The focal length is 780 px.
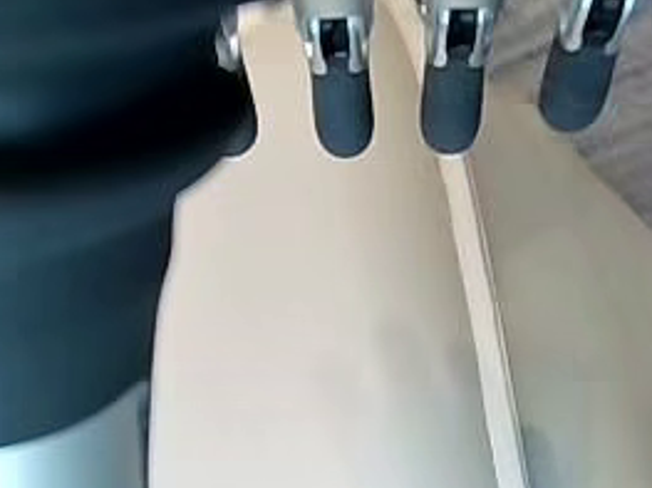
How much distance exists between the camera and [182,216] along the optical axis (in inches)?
11.45

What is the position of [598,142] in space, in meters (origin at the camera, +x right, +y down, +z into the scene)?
(0.249, -0.091, 0.730)

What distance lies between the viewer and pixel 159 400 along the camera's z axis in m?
0.286

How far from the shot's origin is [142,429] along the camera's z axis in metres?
0.076

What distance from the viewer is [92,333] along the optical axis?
0.063 m

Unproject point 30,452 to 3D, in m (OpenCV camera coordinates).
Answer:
(-0.025, 0.018, 0.065)

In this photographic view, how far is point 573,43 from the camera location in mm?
156

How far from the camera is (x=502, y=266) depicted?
26.1 centimetres

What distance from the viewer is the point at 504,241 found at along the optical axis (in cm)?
26.7

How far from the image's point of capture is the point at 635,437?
0.998 ft

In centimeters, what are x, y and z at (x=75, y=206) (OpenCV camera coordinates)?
(-1.7, -0.3, 5.4)

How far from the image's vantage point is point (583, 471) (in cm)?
26.8
